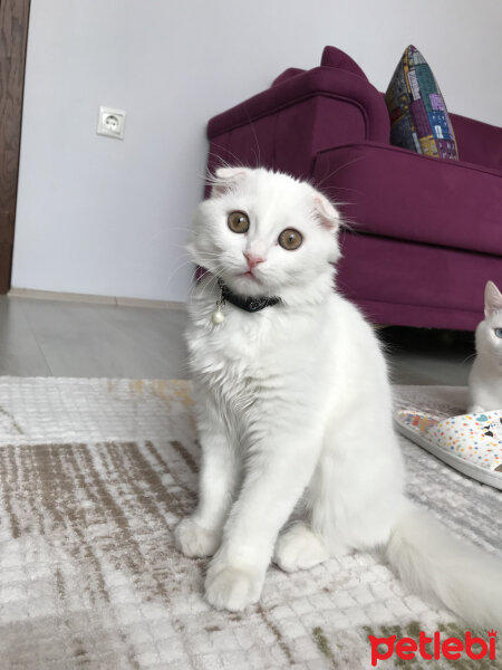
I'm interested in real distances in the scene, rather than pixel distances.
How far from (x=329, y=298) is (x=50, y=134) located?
2.07 meters

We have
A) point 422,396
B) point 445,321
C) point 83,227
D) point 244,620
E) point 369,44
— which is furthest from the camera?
point 369,44

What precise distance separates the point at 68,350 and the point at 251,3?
2076mm

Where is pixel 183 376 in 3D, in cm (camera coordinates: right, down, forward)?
(-20, 13, 159)

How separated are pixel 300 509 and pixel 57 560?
37 centimetres

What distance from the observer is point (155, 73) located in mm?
2535

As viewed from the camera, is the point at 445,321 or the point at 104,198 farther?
the point at 104,198

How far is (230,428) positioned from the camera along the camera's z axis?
802 millimetres

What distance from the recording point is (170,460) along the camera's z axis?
1031 mm

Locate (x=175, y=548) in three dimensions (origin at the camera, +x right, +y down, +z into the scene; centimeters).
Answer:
(-11, 31, 76)

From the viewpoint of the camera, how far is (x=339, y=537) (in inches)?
30.7

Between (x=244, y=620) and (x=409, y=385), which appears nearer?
(x=244, y=620)

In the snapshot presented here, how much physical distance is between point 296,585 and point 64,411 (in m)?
0.70

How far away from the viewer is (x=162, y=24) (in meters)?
2.50

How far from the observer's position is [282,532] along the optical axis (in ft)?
2.74

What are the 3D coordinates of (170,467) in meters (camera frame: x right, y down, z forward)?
(-0.15, 0.25, 1.00)

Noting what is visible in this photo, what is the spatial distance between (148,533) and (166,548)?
0.15 ft

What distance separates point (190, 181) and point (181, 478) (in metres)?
2.02

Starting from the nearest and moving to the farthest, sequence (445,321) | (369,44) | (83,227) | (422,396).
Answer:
(422,396)
(445,321)
(83,227)
(369,44)

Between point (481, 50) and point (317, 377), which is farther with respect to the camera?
point (481, 50)

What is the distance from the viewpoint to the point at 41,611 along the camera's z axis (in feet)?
1.95

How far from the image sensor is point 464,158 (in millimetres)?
3018

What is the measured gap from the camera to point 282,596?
0.69m
